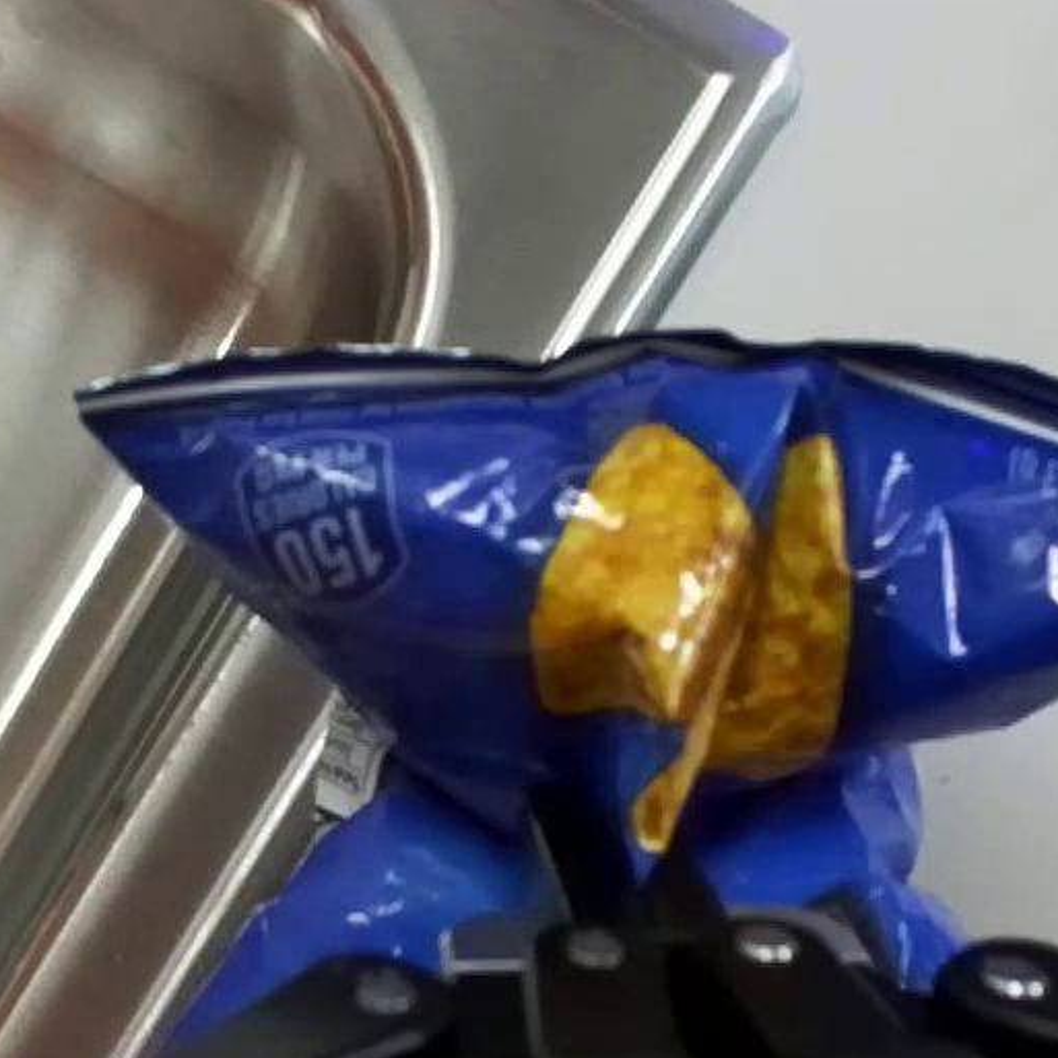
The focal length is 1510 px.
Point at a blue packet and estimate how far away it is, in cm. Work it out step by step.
Position in the image: (669, 564)
Edges: (709, 335), (729, 788)
Size in pixels = √((729 - 709)² + (788 - 335)²) = 453 px
Actual size ≈ 4.5 cm
Depth = focal length · actual size / size in pixels = 1510 · 4.5 / 453 = 15.0 cm
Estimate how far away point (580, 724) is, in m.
0.146
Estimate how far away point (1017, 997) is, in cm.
11.8
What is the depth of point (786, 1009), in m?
0.119
